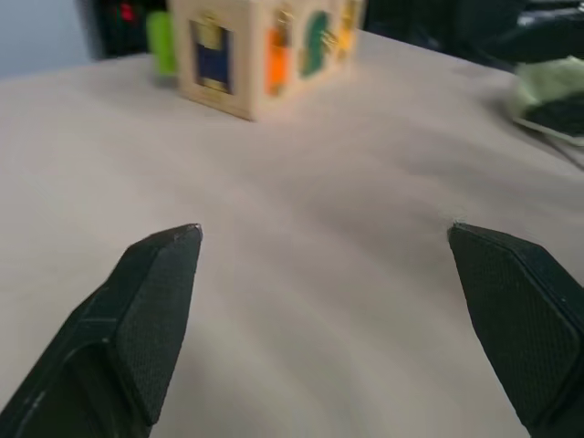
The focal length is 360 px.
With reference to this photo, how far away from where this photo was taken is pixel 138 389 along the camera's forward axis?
0.063 m

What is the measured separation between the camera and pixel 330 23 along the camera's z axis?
1.505ft

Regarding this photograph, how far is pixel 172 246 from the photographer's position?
0.263ft

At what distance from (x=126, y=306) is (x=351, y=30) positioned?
54.8cm

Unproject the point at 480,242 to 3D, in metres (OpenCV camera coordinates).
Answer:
(0.045, 0.005, 0.085)

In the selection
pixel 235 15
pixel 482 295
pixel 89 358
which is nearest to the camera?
pixel 89 358

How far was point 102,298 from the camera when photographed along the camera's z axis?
2.46 inches

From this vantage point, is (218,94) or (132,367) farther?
(218,94)

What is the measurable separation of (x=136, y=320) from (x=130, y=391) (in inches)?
0.48

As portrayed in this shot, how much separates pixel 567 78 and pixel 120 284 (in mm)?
564

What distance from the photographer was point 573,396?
0.059m

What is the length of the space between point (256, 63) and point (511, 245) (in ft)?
1.176

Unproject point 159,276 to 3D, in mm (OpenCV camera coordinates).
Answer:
(-26, 11, 72)

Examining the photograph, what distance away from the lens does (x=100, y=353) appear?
56 mm

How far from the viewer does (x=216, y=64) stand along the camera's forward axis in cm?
40.7

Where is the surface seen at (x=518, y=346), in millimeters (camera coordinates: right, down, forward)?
(45, 25, 70)

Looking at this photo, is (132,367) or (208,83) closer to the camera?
(132,367)

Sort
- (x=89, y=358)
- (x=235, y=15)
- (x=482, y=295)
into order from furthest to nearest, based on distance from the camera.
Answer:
1. (x=235, y=15)
2. (x=482, y=295)
3. (x=89, y=358)

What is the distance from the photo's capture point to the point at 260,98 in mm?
406

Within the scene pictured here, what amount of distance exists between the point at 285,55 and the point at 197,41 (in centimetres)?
10.0

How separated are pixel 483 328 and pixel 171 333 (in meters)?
0.071

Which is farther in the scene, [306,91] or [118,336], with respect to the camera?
[306,91]

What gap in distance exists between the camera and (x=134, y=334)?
0.062 m
